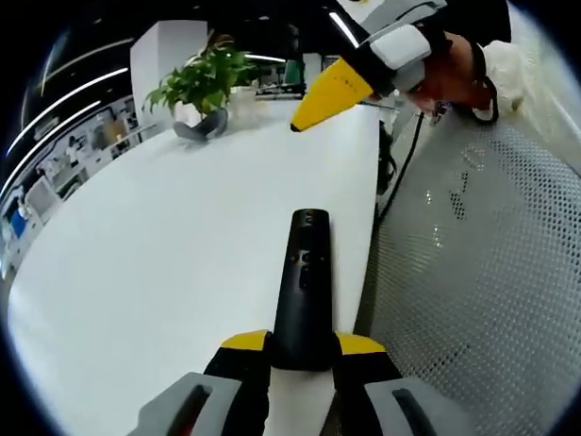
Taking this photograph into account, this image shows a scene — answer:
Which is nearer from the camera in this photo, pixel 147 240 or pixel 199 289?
pixel 199 289

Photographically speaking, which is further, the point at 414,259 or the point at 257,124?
the point at 257,124

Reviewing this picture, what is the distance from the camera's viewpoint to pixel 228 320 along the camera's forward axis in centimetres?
13.0

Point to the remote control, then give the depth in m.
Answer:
[306, 287], 0.119 m

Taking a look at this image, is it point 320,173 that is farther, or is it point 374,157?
point 374,157

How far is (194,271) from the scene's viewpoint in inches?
6.59

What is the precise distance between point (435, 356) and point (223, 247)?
0.199 metres

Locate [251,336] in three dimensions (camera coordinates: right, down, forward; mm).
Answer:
(-22, 61, 90)

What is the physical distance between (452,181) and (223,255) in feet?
0.708

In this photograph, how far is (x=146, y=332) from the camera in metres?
0.115

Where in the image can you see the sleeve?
(506, 60)

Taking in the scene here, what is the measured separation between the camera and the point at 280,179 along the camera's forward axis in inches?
11.40

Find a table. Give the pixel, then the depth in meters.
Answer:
(162, 263), 0.175 meters

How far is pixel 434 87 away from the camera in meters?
0.095

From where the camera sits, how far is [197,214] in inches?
9.27

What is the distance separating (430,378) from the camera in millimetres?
65

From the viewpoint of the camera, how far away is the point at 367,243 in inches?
7.06

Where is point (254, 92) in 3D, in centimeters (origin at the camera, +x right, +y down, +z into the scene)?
(-12.2, -40.4, 54.0)

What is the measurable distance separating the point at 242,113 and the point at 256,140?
0.598 feet

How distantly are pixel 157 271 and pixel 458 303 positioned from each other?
253 mm
